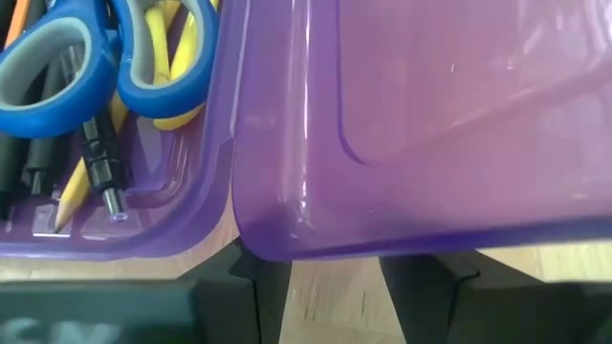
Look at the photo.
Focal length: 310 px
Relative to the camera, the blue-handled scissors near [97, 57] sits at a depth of 12.1 cm.
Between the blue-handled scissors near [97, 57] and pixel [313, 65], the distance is 8.9 cm.
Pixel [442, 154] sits 12.2 cm from the camera.
